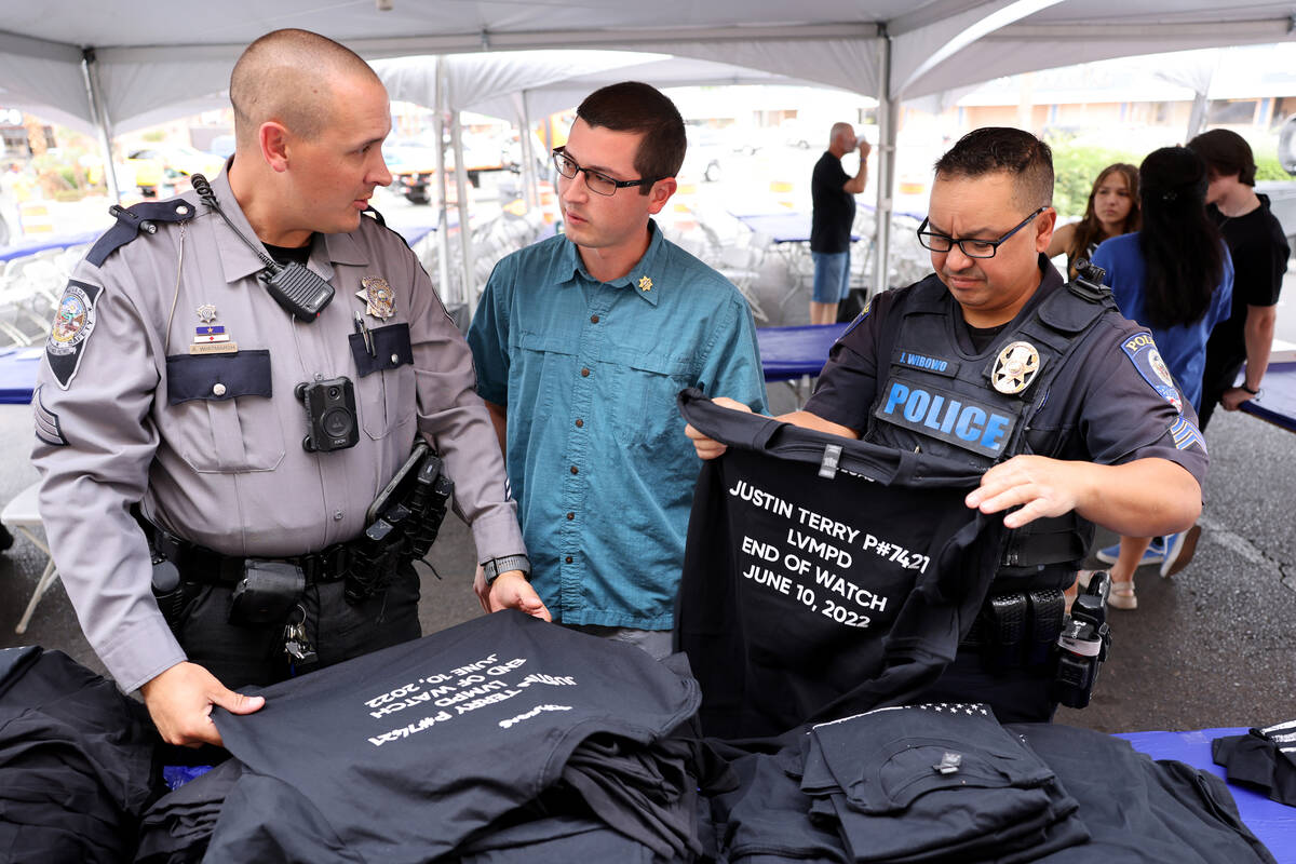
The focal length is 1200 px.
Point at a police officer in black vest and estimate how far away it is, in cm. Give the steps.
Position in the image: (1013, 403)
Edge pixels: (961, 138), (1050, 714)
Span in the image = sqrt((1050 - 961)^2 + (714 - 138)^2) = 583 px
Actual span: about 79.0 cm
Distance from the camera = focal length * actual span / span in the image = 1200 * 79.0 / 583 = 162.6 cm
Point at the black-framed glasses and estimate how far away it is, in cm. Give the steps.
Position in the image: (967, 242)
Edge pixels: (922, 246), (1048, 207)
Span in the image = sqrt((1048 - 922)^2 + (246 - 207)^2) = 132 px
Actual span: about 17.7 cm
Distance from the camera = focal length * actual span / span in the image = 1200 * 17.7 / 132 = 160.9 cm
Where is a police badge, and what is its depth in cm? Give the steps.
Position in the image: (71, 331)
Edge pixels: (58, 385), (83, 283)
Span in the image = sqrt((83 - 58)^2 + (385 - 283)^2) = 105 px
Actual span: about 13.0 cm
Distance from the camera = focal length * actual span / span in the image = 1200 * 13.0 / 105 = 148.6 cm
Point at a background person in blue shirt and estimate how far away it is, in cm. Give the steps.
Position in the image: (608, 374)
Edge pixels: (601, 634), (620, 85)
Span in the image = sqrt((620 - 601)^2 + (634 - 85)^2) = 549 px
Actual span: about 85.8 cm
Distance from the camera = focal length * actual span / span in the image = 1200 * 85.8 / 549 = 187.5 cm
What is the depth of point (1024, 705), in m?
1.682
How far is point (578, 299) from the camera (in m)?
1.900
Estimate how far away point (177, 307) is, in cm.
155.7
